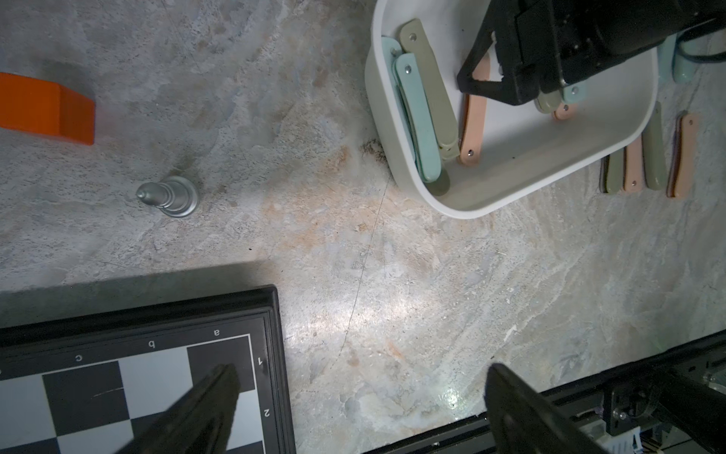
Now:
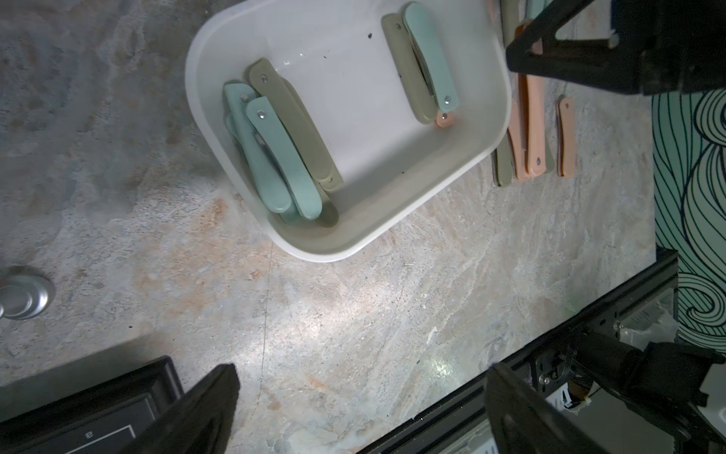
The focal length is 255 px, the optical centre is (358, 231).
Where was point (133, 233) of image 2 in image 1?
[270, 162]
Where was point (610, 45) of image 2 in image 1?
out of view
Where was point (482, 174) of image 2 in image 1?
[589, 177]
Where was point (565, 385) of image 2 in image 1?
[638, 429]
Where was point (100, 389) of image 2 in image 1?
[218, 299]
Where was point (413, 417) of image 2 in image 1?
[477, 414]
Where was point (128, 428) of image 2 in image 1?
[247, 336]
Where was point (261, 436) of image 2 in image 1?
[336, 389]
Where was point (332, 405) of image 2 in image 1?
[404, 377]
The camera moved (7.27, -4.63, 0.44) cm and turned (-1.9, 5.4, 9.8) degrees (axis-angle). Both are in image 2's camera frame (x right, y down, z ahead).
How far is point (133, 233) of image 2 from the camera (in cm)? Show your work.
Match in image 1: (270, 162)
Lens distortion: small
Without the rotation = (270, 162) rotated by (1.9, -5.4, -9.8) degrees = (229, 169)
Disparity in x = 229 - 133 = 96 px
Pixels from centre = 229 - 358 = -129 px
Depth = (focal length * move right - pixels from centre * move ahead) / disparity = (255 * 7.27 - (-129) * 0.44) / 96 = (1853.85 - (-56.76)) / 96 = 1910.61 / 96 = 19.9 cm
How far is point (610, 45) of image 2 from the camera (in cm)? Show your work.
Match in image 1: out of view, so can't triangulate
Depth by eye ≈ 14.0 cm
